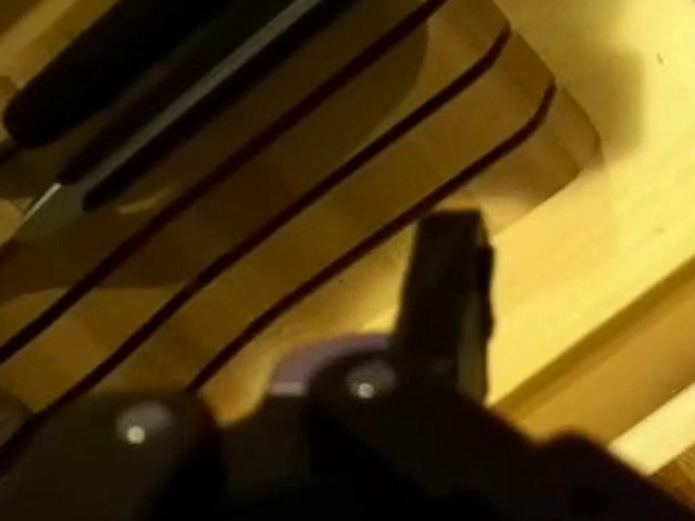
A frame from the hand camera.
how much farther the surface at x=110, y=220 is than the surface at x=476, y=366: 26.8 cm
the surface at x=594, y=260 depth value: 42.6 cm
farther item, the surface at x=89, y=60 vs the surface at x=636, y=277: the surface at x=636, y=277
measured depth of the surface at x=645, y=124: 40.5 cm
